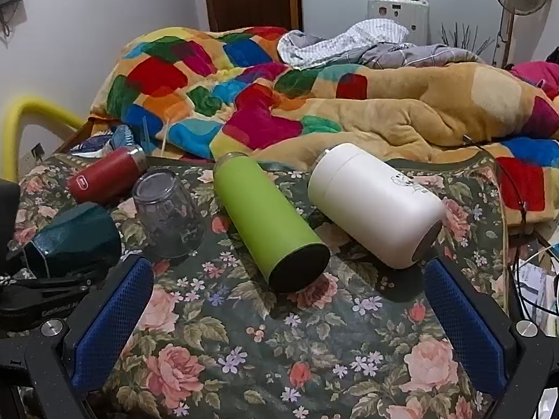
Q: Compute the norm of the vector from the patchwork quilt seen at 215,95 to the green cup seen at 288,251. Answer in a sentence.
A: It's about 70.7 cm.
Q: is the green cup thinner than 4 cm across
A: no
